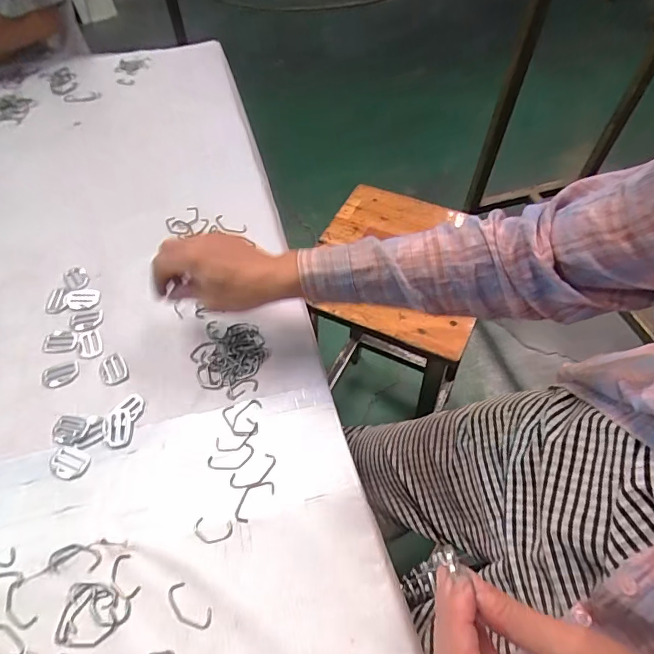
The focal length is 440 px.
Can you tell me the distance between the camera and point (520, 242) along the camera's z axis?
34.5 centimetres

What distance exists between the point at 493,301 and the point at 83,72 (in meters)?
0.820

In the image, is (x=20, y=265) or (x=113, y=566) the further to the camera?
(x=20, y=265)

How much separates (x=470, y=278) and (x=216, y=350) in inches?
10.02

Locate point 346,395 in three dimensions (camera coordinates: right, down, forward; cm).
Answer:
(5.6, 19.6, 127.1)

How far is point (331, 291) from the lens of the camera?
1.246 feet

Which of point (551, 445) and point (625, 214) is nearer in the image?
point (625, 214)

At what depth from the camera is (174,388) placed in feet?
1.423

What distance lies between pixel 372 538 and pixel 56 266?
465mm

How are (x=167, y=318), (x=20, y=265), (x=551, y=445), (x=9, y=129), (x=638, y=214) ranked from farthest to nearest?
(x=9, y=129) > (x=20, y=265) > (x=167, y=318) > (x=551, y=445) > (x=638, y=214)

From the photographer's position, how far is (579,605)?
1.097 ft

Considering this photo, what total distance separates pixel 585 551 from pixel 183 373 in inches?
14.73

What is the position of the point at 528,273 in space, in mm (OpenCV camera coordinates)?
(159, -42, 350)

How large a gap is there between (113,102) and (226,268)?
0.536 metres

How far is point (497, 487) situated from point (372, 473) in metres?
0.187

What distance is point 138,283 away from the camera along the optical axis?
1.686 feet

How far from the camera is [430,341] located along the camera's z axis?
63.4cm

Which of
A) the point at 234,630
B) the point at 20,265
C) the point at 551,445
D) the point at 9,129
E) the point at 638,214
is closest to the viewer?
the point at 638,214

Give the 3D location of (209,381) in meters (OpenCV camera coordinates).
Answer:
(-0.115, 0.053, 0.437)

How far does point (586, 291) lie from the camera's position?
1.078 feet

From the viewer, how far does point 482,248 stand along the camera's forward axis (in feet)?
1.169

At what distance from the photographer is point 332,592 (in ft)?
1.104

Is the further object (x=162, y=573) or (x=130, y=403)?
(x=130, y=403)
